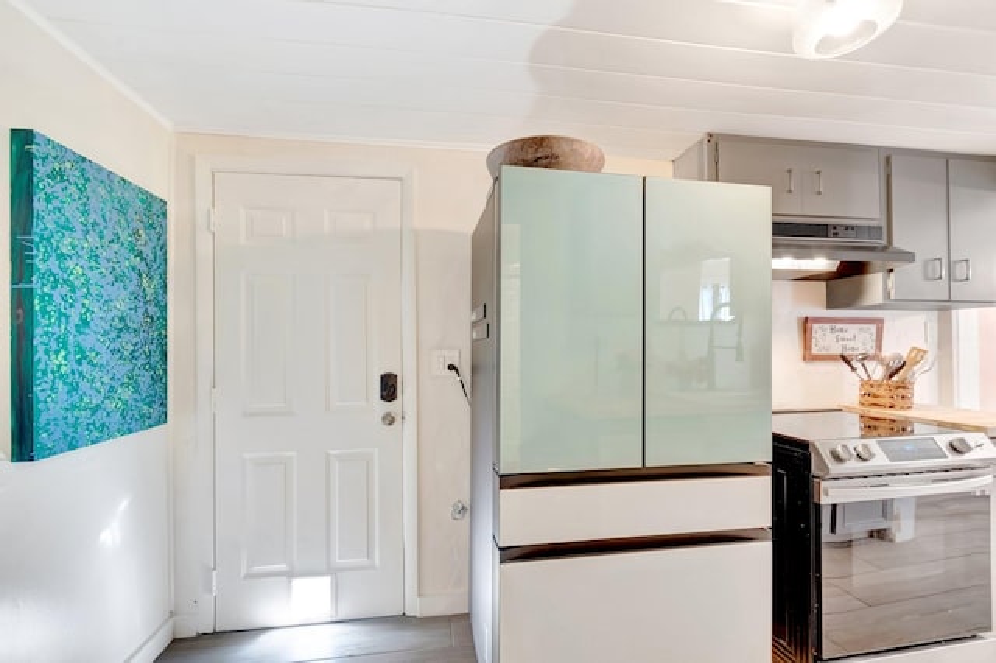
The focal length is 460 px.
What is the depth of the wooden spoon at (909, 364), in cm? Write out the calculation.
Edges: (921, 347), (900, 381)
Actual size parallel to the image plane ~ 19.8 cm
Apparent size = sqrt((921 - 900)**2 + (381 - 347)**2) = 40 px
Distance from the camera = focal length * actual size / apparent size = 460 * 19.8 / 40 = 227.7 cm
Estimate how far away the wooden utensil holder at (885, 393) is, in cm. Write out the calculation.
Edges: (858, 393), (913, 396)
Actual size parallel to the image plane ~ 28.0 cm
Apparent size = sqrt((913 - 858)**2 + (396 - 393)**2) = 55 px
Distance from the camera = focal length * actual size / apparent size = 460 * 28.0 / 55 = 234.2 cm
